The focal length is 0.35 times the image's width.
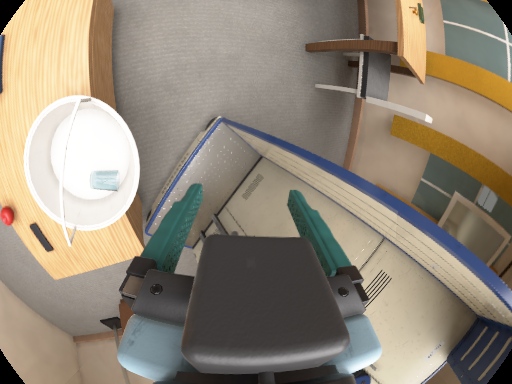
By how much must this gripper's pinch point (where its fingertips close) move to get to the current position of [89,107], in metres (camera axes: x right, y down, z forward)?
(-0.459, -0.240, 0.145)

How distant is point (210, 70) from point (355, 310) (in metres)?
1.055

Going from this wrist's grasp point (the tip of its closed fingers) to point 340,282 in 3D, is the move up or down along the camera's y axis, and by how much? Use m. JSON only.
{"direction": "down", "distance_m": 0.033}

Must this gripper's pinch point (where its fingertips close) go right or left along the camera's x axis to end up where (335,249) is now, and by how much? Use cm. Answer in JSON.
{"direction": "right", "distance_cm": 5.5}

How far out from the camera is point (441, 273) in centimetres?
24.6

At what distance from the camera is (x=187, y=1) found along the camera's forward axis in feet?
1.654

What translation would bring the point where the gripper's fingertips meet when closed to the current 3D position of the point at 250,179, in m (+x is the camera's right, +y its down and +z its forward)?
(-0.021, -0.072, 0.836)

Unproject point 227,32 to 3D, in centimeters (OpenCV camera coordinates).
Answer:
(-15.6, -87.3, 71.1)

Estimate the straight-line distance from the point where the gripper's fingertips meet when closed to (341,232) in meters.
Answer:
0.541

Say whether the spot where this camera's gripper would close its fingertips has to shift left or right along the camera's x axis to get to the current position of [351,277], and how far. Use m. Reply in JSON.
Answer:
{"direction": "right", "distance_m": 0.055}

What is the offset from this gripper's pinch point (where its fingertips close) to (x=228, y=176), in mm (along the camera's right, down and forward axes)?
(-144, -89, 833)

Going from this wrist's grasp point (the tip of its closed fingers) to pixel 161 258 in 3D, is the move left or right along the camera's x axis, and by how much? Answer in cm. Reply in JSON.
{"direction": "left", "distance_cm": 3.6}

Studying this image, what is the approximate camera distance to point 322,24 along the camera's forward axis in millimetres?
909

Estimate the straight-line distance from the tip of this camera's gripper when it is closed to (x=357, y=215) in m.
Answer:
0.515

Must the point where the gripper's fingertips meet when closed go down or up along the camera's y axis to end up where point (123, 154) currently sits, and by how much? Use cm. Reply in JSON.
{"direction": "up", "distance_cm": 12.1}

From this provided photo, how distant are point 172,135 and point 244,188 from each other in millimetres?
497

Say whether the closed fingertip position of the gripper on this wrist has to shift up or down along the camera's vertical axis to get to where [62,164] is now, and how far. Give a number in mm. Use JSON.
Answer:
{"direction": "up", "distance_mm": 57}

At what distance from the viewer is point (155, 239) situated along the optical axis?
8.5 centimetres

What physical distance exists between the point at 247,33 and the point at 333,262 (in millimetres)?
1170

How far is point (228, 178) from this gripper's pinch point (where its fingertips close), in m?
0.856
